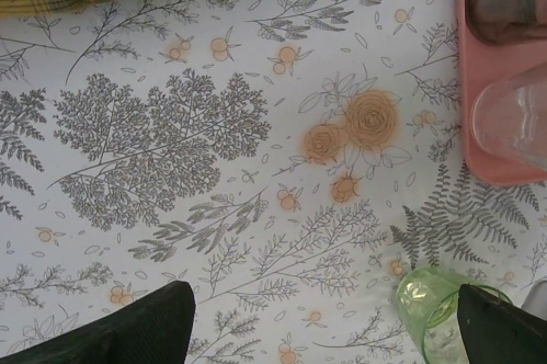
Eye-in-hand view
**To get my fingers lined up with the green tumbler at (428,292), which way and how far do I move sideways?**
Right by 74 mm

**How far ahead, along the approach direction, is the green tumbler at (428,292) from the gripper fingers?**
86 mm

